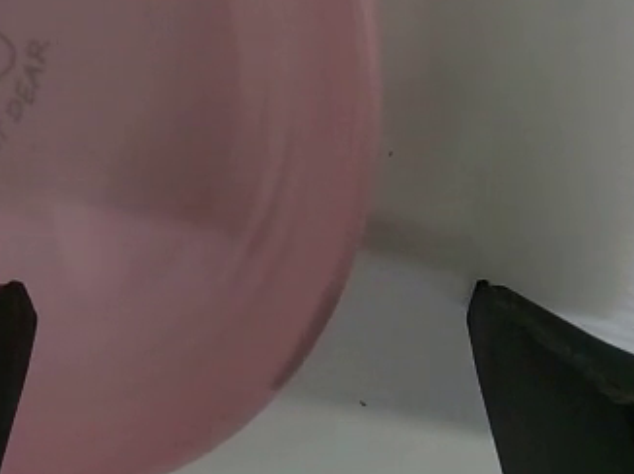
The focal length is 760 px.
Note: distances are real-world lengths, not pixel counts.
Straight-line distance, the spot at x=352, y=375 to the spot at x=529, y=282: 45 millimetres.
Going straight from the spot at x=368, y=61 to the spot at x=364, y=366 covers 72 millimetres.
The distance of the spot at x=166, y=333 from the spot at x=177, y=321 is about 4 millimetres.
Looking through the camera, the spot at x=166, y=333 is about 171 millimetres away.
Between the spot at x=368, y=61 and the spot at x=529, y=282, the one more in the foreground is the spot at x=368, y=61.
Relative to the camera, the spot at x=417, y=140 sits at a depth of 145 millimetres.
